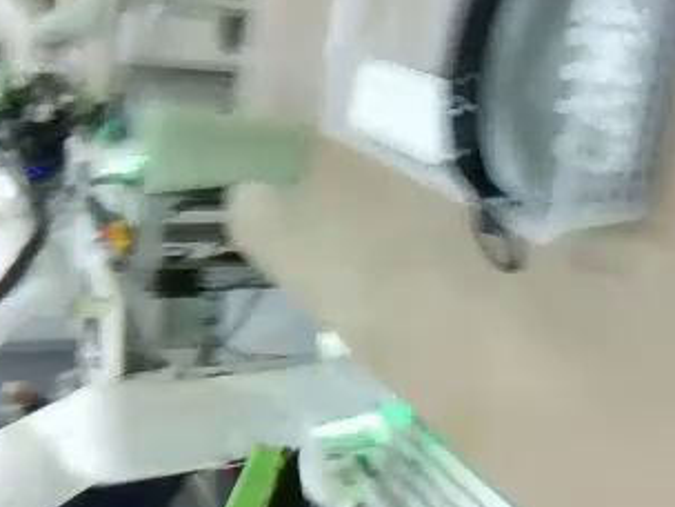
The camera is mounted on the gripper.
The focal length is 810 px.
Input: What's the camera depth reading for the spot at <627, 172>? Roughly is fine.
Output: 39 cm
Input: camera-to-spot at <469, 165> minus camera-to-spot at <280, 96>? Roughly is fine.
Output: -66 cm
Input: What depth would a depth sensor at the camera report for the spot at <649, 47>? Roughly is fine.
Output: 37 cm
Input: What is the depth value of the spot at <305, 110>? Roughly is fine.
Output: 100 cm
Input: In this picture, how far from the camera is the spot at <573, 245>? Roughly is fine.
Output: 51 cm
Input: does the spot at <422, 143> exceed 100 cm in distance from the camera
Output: no
